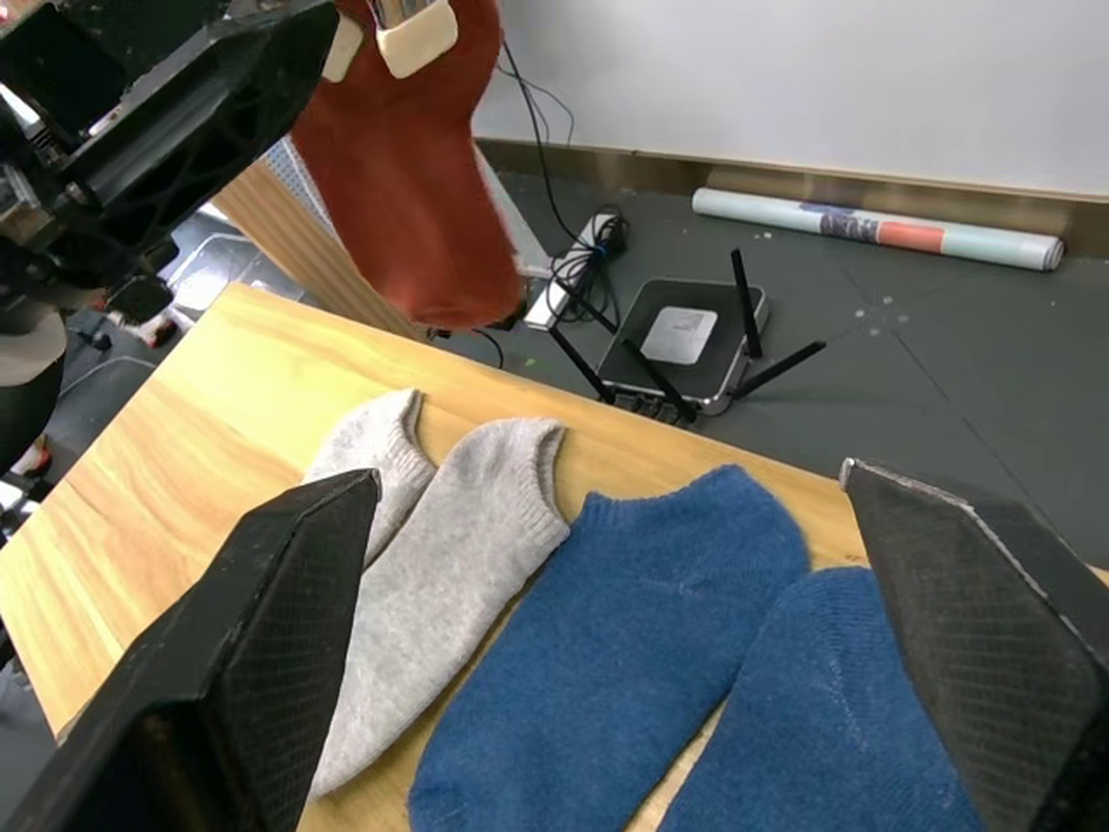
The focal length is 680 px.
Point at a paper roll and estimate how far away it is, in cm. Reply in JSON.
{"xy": [874, 227], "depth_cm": 108.1}
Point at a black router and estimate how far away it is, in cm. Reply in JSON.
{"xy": [685, 338], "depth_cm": 110.8}
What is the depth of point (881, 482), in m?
0.093
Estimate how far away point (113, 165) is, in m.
0.150
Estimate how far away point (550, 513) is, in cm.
30.8
